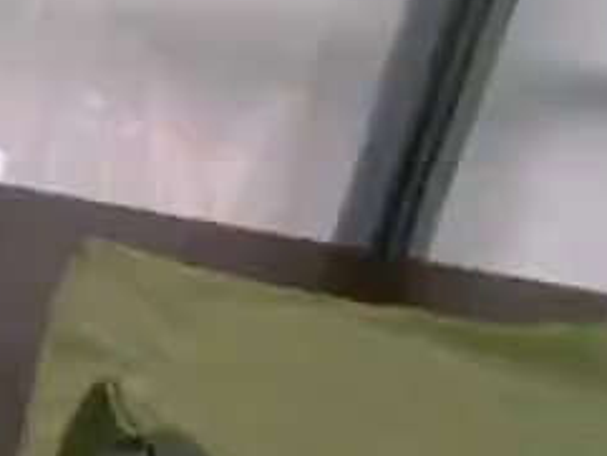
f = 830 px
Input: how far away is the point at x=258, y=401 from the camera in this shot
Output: 450 mm
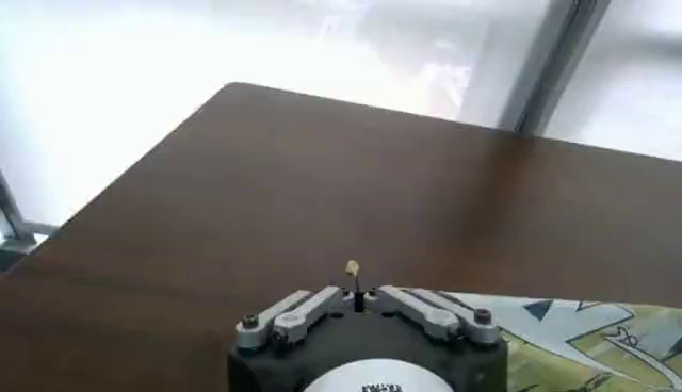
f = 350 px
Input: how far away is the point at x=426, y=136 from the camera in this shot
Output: 470 mm
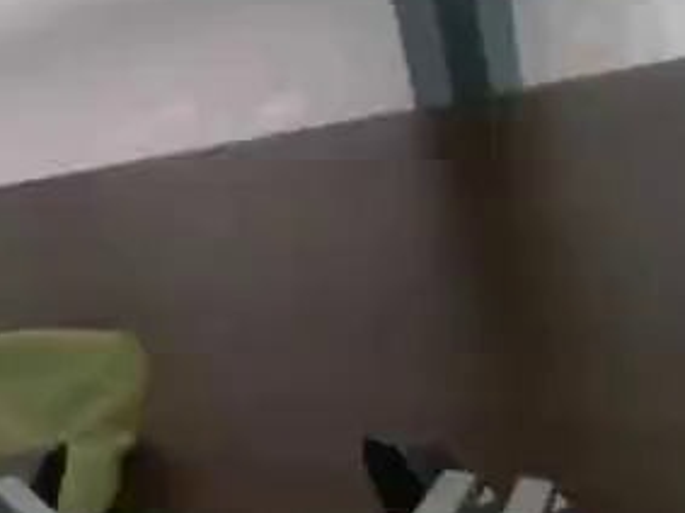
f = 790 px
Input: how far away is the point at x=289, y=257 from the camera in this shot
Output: 429 mm
